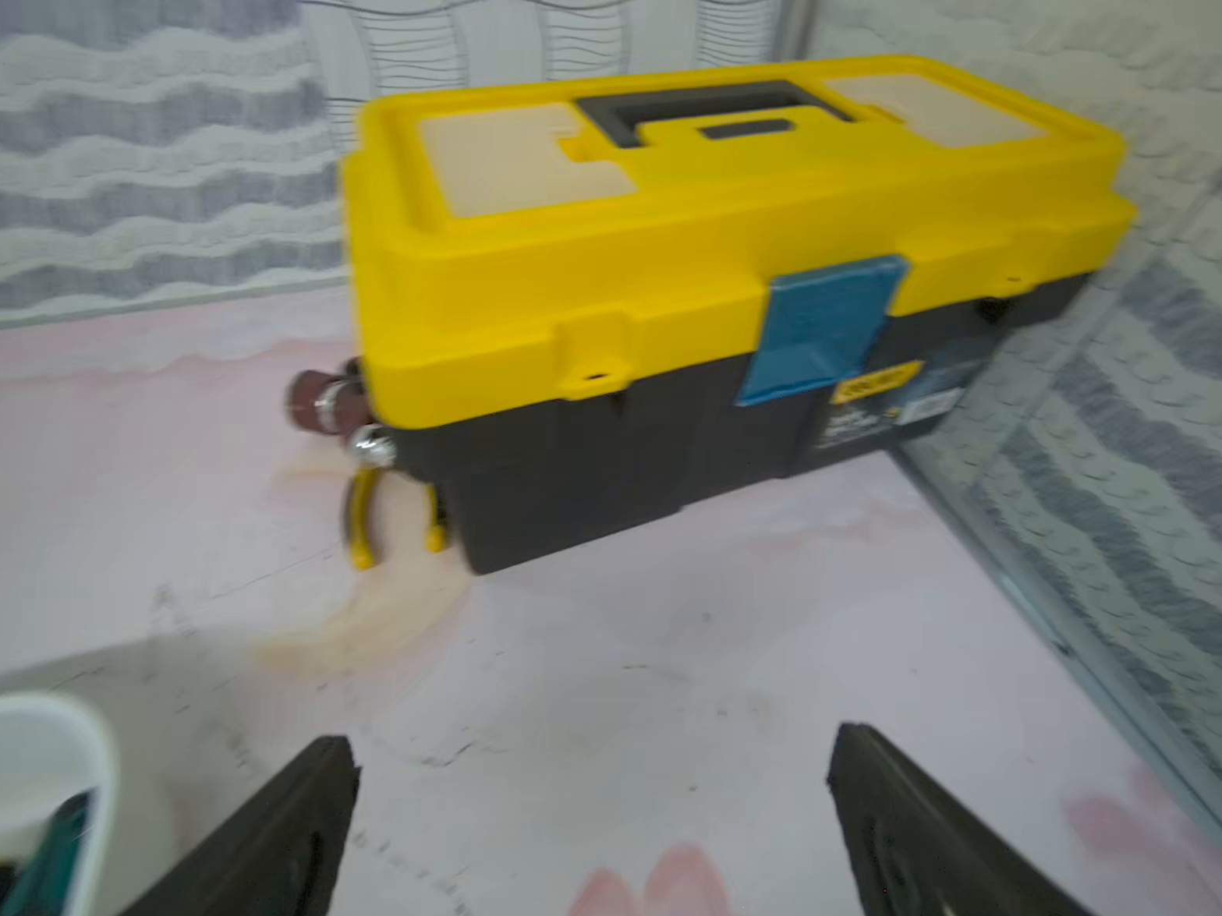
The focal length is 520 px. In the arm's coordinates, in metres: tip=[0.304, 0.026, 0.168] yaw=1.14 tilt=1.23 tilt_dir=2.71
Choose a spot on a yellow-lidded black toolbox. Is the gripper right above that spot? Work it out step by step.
Yellow-lidded black toolbox: pixel (697, 267)
Spot straight below the gripper: (581, 889)
Offset right in the image ≈ 0.038 m
Offset up in the image ≈ 0.148 m
Image right, in the arm's axes = (cos(yaw), sin(yaw)) = (cos(1.14), sin(1.14)) = (0.418, 0.909)
Image up, in the arm's axes = (-sin(yaw), cos(yaw)) = (-0.909, 0.418)
Move = offset right * image right + offset up * image up = 0.038 * (0.418, 0.909) + 0.148 * (-0.909, 0.418) = (-0.119, 0.096) m
New position = tip + move = (0.304, 0.026) + (-0.119, 0.096) = (0.185, 0.122) m
Length of the move = sqrt((-0.119)^2 + 0.096^2) = 0.153 m
Lined up (within 0.02 m)? 0.153 >= 0.02, so no
